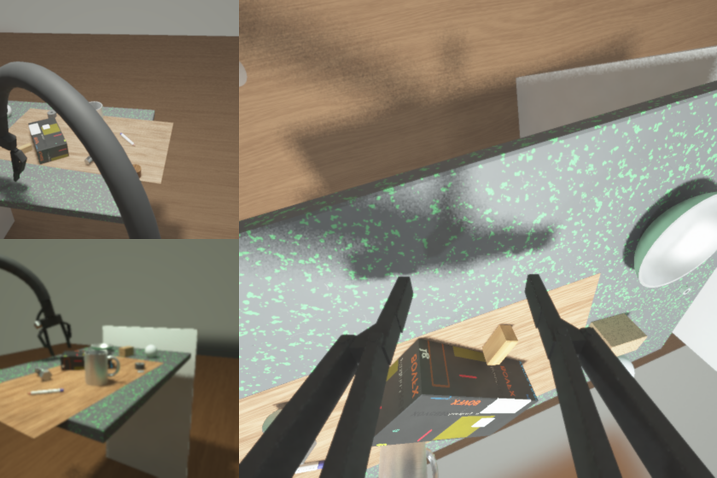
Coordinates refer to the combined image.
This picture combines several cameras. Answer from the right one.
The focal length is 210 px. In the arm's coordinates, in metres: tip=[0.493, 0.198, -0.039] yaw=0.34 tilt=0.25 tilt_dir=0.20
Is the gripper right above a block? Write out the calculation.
Block: pixel (499, 344)
Where the gripper would land: (460, 257)
Gap right in the image ≈ 0.037 m
Gap up in the image ≈ -0.122 m
Image right, in the arm's axes = (cos(yaw), sin(yaw)) = (cos(0.34), sin(0.34)) = (0.943, 0.333)
Image up, in the arm's axes = (-sin(yaw), cos(yaw)) = (-0.333, 0.943)
Move = gap right · image right + gap up · image up = 0.037 · (0.943, 0.333) + (-0.122) · (-0.333, 0.943) = (0.076, -0.103) m
Goal = tip + move = (0.493, 0.198) + (0.076, -0.103) = (0.569, 0.095) m
Distance to move = √(0.076² + (-0.103)²) = 0.128 m
Lined up (within 0.02 m)? 0.128 ≥ 0.02, so no
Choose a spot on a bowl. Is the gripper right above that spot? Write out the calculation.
Bowl: pixel (678, 241)
Where the gripper would land: (460, 257)
Gap right in the image ≈ 0.267 m
Gap up in the image ≈ -0.030 m, after correcting for the viewing angle (in raw pixels, the point is above the landing spot)
Image right, in the arm's axes = (cos(yaw), sin(yaw)) = (cos(0.34), sin(0.34)) = (0.943, 0.333)
Image up, in the arm's axes = (-sin(yaw), cos(yaw)) = (-0.333, 0.943)
Move = gap right · image right + gap up · image up = 0.267 · (0.943, 0.333) + (-0.030) · (-0.333, 0.943) = (0.262, 0.061) m
Goal = tip + move = (0.493, 0.198) + (0.262, 0.061) = (0.755, 0.259) m
Distance to move = √(0.262² + 0.061²) = 0.269 m
Lined up (within 0.02 m)? 0.269 ≥ 0.02, so no
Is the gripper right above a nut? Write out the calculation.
Nut: pixel (685, 289)
Where the gripper would land: (460, 257)
Gap right in the image ≈ 0.366 m
Gap up in the image ≈ -0.143 m
Image right, in the arm's axes = (cos(yaw), sin(yaw)) = (cos(0.34), sin(0.34)) = (0.943, 0.333)
Image up, in the arm's axes = (-sin(yaw), cos(yaw)) = (-0.333, 0.943)
Move = gap right · image right + gap up · image up = 0.366 · (0.943, 0.333) + (-0.143) · (-0.333, 0.943) = (0.393, -0.013) m
Goal = tip + move = (0.493, 0.198) + (0.393, -0.013) = (0.886, 0.185) m
Distance to move = √(0.393² + (-0.013)²) = 0.393 m
Lined up (within 0.02 m)? 0.393 ≥ 0.02, so no
